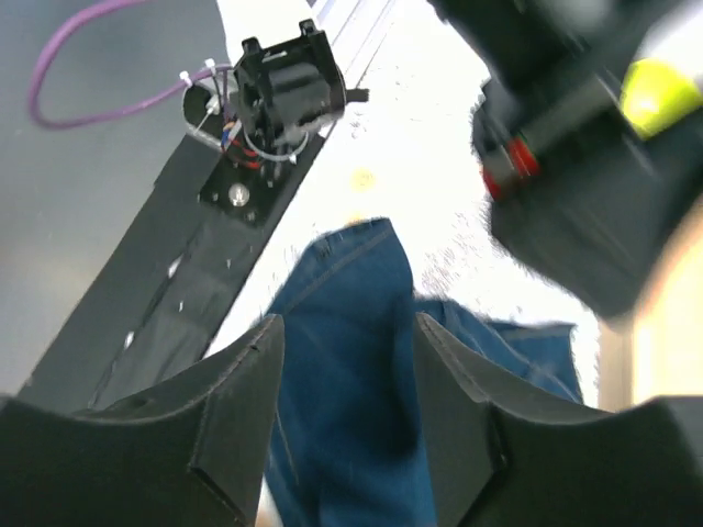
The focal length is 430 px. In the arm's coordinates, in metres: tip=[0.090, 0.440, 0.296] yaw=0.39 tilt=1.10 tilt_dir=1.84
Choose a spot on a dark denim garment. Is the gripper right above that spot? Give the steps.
Dark denim garment: at (359, 345)
Where the gripper would land: (285, 347)
Error right in the image ~ 0.063 m
Error up in the image ~ 0.000 m
Image right, in the arm's axes = (cos(yaw), sin(yaw)) = (cos(0.39), sin(0.39)) = (0.925, 0.380)
Image up, in the arm's axes = (-sin(yaw), cos(yaw)) = (-0.380, 0.925)
Move = error right * image right + error up * image up = 0.063 * (0.925, 0.380) + 0.000 * (-0.380, 0.925) = (0.058, 0.024) m
New position = tip + move = (0.090, 0.440) + (0.058, 0.024) = (0.148, 0.464) m
Length of the move = sqrt(0.058**2 + 0.024**2) = 0.063 m
Lined up (within 0.02 m)? 0.063 >= 0.02, so no
